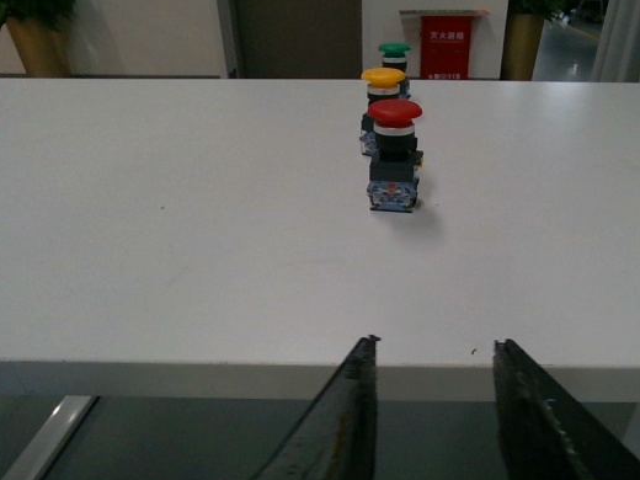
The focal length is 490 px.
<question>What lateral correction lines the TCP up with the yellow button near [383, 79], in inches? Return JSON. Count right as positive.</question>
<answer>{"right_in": -0.5}</answer>
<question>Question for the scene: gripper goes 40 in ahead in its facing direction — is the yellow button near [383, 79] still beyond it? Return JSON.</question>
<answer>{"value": false}</answer>
